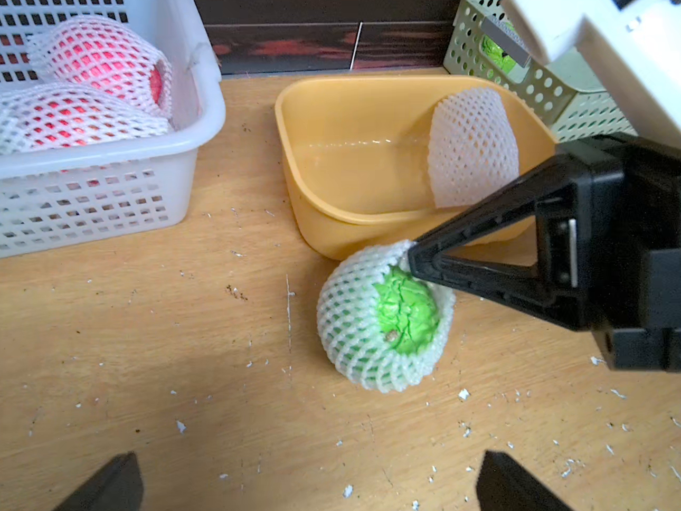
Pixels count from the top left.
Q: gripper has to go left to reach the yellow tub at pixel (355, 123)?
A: No.
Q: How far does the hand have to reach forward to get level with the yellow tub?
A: About 12.3 inches.
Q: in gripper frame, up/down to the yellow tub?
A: Up 2.0 inches.
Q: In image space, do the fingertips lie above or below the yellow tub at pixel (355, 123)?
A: Below.
